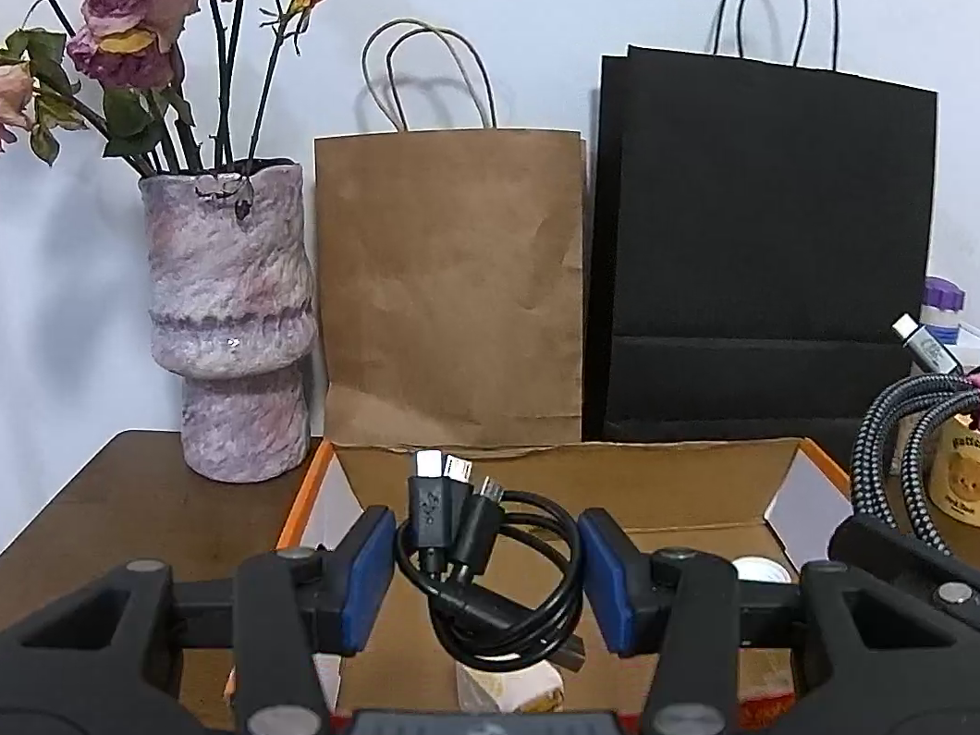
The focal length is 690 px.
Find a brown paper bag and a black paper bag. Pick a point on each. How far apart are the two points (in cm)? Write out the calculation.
Brown paper bag: at (448, 238), depth: about 50.9 cm
Black paper bag: at (762, 196), depth: about 44.9 cm
Gap across the image: about 22.3 cm
Depth gap = 50.9 - 44.9 = 6.0 cm
Total distance = sqrt(gap across the image^2 + depth gap^2) = sqrt(22.3^2 + 6.0^2) = 23.1 cm
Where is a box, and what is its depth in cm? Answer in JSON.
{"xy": [721, 496], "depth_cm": 46.0}
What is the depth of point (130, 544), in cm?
43.0
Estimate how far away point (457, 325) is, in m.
0.519
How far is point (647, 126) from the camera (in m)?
0.438
